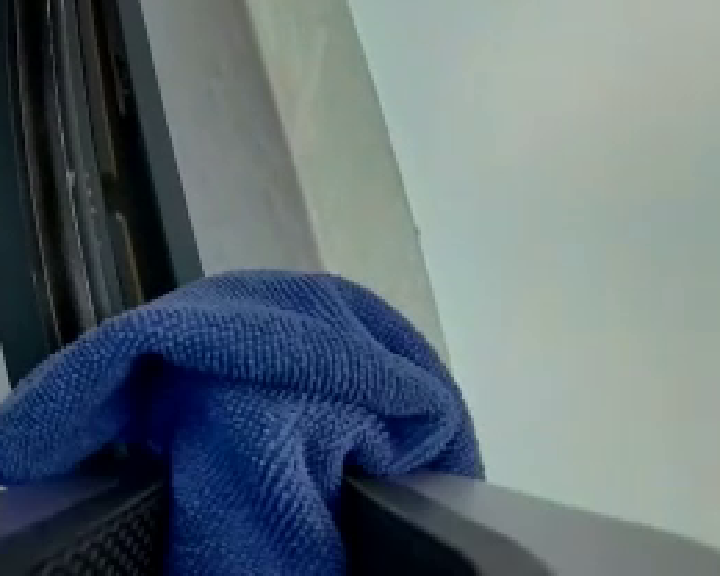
Is it the surface at (164, 372) or the surface at (90, 40) that's farther from the camera?

the surface at (90, 40)

For this photo, is the surface at (103, 162) or the surface at (353, 325) closer to the camera?

the surface at (353, 325)

Is the surface at (137, 552) nearer than 5 in to the camera or not?

yes

Could you work out the distance between the surface at (353, 325) and the surface at (164, 372), in inches?

about 1.7 in

Looking at this photo, what's the depth of the surface at (245, 549), in inches?

about 3.2 in

